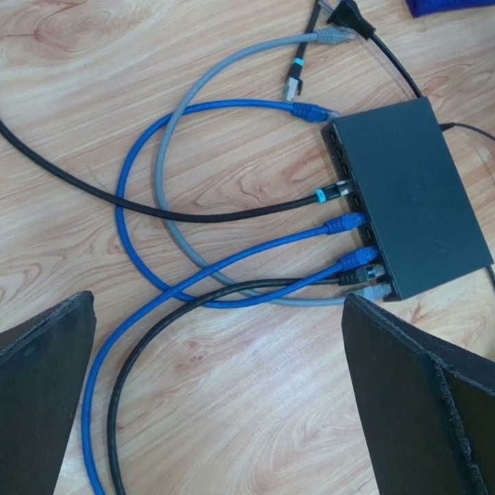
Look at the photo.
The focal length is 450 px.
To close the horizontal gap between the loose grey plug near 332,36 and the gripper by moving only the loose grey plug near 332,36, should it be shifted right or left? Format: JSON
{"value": "left"}
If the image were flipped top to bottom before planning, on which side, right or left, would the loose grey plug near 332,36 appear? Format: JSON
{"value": "right"}
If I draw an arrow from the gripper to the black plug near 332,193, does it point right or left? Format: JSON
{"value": "right"}
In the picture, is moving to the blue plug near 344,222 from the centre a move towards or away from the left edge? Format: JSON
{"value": "away from"}
